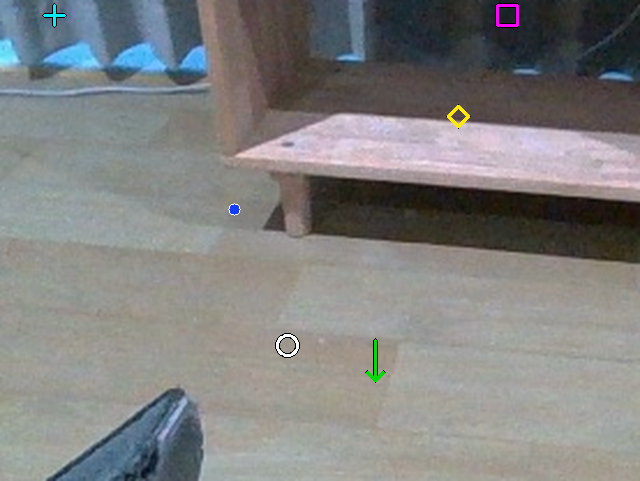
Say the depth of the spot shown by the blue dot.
Roughly 1234mm from the viewpoint.
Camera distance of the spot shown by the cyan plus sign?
Depth: 1512mm.
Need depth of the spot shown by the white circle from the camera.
It's 982mm away.
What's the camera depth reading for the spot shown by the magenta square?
1211mm, roughly.
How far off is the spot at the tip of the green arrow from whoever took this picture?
The depth is 922mm.
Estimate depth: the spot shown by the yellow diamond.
I'd estimate 1137mm.
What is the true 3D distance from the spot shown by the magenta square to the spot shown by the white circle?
I'd say 548mm.
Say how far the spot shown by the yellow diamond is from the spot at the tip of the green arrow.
Around 382mm.
